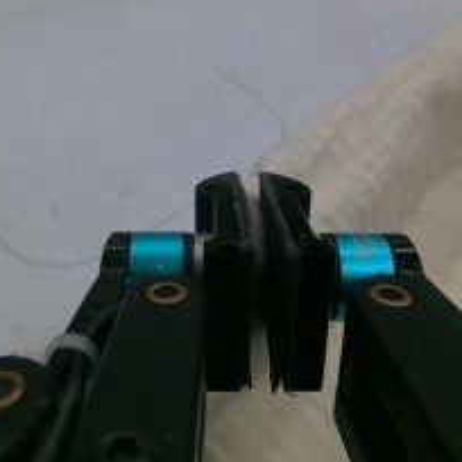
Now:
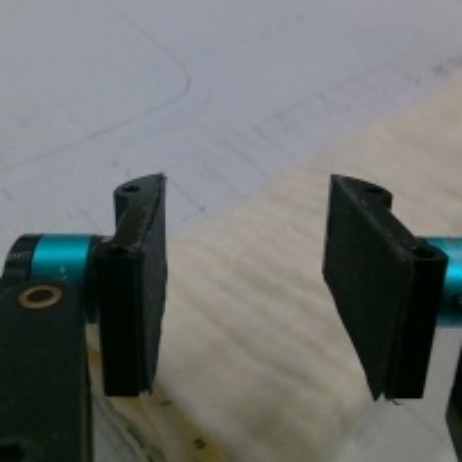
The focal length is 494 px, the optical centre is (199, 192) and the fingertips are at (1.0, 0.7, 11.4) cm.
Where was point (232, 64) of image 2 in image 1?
[321, 102]
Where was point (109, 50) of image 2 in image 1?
[195, 100]
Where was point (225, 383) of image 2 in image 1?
out of view
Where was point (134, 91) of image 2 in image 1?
[228, 145]
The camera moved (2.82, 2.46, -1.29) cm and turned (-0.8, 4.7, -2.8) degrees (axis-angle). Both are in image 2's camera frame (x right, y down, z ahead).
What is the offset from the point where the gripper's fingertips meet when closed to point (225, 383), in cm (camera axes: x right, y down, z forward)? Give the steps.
Match in image 1: out of view, so can't triangulate
Depth by eye ≈ 12.8 cm
Right of the camera = (x − centre x) × depth ÷ focal length = (225 − 199) × 12.8 ÷ 494 = 0.7 cm
Down from the camera = (y − centre y) × depth ÷ focal length = (383 − 192) × 12.8 ÷ 494 = 4.9 cm
From the fingertips = (right, down, depth) − fingertips = (0.7, 4.9, 12.8) − (1.0, 0.7, 11.4) = (-0.3, 4.2, 1.4) cm
Between the fingers? no
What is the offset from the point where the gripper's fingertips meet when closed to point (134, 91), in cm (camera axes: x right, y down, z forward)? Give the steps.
Match in image 1: (228, 145)
Lens distortion: small
Without the rotation = (228, 145) rotated by (0.8, -4.7, 2.8) degrees = (190, 139)
Disparity in x = 190 − 134 = 56 px
Pixels from centre = 190 − 199 = -9 px
Depth = (focal length × move right − pixels from centre × move ahead) ÷ disparity = (494 × 2.82 − (-9) × (-1.29)) ÷ 56 = (1393.08 − 11.61) ÷ 56 = 1381.47 ÷ 56 = 24.7 cm
Right of the camera = (x − centre x) × depth ÷ focal length = (134 − 199) × 24.7 ÷ 494 = -3.2 cm
Down from the camera = (y − centre y) × depth ÷ focal length = (91 − 192) × 24.7 ÷ 494 = -5.0 cm
From the fingertips = (right, down, depth) − fingertips = (-3.2, -5.0, 24.7) − (1.0, 0.7, 11.4) = (-4.2, -5.7, 13.3) cm
Between the fingers? no
